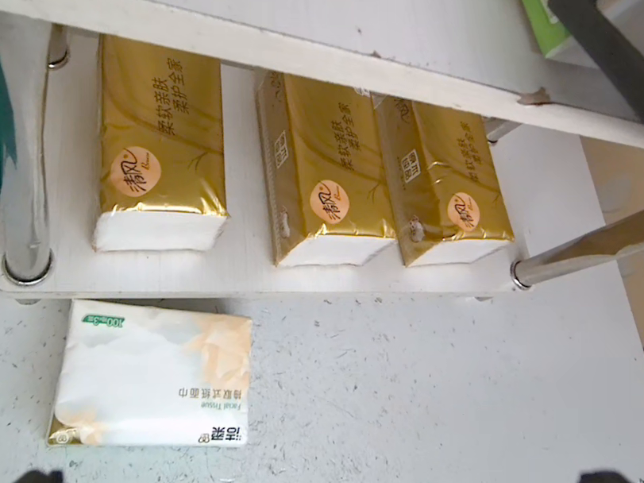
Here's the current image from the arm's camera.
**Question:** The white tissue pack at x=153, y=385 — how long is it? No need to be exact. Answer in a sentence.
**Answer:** It measures roughly 128 millimeters.

